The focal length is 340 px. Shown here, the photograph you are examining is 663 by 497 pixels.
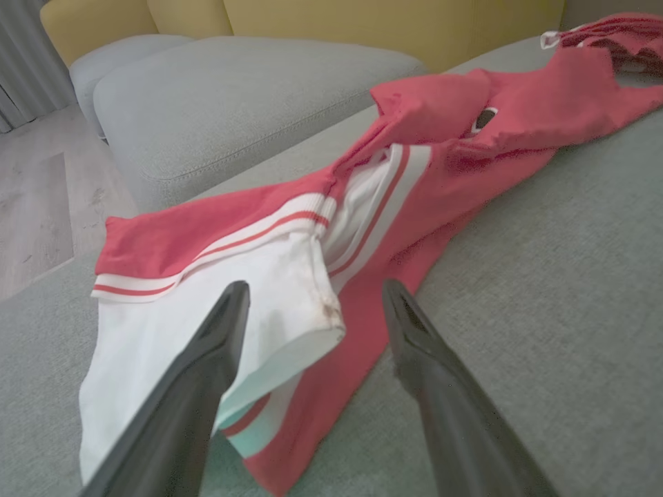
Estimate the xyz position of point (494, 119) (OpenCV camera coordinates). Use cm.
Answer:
(9.7, -7.7, 20.7)

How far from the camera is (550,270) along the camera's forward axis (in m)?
0.168

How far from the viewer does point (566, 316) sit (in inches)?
5.91

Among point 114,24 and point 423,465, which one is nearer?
point 423,465

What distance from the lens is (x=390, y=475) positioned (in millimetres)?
116

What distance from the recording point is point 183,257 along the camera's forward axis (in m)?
0.199

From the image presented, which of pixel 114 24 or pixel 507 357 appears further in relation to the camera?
pixel 114 24

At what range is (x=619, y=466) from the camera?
0.110 metres

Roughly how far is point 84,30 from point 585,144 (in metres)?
2.752

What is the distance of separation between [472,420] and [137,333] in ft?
0.526

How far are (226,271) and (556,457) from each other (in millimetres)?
142

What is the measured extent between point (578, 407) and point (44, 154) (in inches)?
97.02

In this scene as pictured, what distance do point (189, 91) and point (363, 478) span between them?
0.701 meters

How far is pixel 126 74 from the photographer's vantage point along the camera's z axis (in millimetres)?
963

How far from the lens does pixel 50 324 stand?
20.9cm

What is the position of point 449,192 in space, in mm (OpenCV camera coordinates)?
(55, -26, 160)

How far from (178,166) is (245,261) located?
0.395 m

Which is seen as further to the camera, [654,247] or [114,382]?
[654,247]

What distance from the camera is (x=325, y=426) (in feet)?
0.419

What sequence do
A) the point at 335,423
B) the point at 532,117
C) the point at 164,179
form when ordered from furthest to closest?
1. the point at 164,179
2. the point at 532,117
3. the point at 335,423

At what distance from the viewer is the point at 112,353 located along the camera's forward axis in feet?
0.522

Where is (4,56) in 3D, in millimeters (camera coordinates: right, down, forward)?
(-2452, -1456, 2336)

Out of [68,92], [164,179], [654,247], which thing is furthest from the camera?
[68,92]
